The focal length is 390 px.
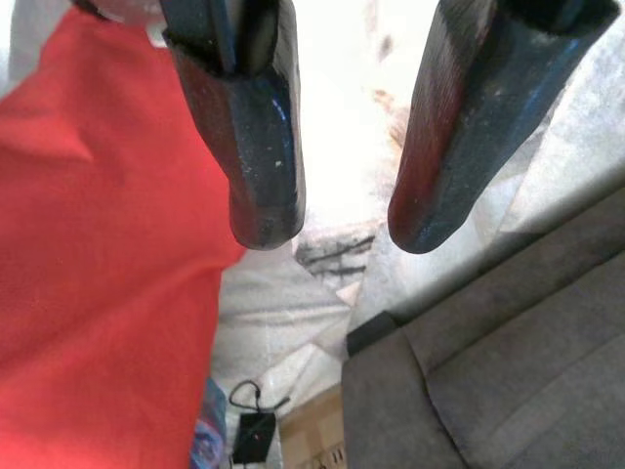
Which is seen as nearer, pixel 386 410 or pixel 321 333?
pixel 386 410

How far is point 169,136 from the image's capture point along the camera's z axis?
0.451 m

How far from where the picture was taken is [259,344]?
92.0 cm

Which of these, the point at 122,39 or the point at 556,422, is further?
the point at 556,422

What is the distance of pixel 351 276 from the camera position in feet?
2.795

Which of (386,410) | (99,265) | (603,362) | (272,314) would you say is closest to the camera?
(99,265)

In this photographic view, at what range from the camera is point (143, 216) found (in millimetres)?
389

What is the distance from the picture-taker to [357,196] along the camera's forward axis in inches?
29.14

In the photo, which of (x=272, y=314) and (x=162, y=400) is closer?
(x=162, y=400)

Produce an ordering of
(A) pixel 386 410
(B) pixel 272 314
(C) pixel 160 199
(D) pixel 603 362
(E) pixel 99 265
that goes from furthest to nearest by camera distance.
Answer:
1. (B) pixel 272 314
2. (A) pixel 386 410
3. (D) pixel 603 362
4. (C) pixel 160 199
5. (E) pixel 99 265

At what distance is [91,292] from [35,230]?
6.4 cm

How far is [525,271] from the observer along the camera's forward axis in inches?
29.79

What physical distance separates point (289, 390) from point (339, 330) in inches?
9.81

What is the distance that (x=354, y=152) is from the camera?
68.5 cm

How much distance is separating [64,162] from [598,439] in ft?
2.484

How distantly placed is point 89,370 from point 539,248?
30.98 inches

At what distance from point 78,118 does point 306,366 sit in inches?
31.70

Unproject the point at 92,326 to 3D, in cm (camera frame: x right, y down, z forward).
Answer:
(-17.9, 7.1, 30.6)

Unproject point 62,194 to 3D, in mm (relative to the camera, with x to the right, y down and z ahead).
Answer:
(-218, -37, 328)

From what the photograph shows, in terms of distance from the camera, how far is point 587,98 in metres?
0.707

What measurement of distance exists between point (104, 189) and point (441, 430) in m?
0.639

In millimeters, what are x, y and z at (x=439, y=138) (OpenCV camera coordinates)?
(20, -16, 62)

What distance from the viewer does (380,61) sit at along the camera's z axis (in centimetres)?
60.3
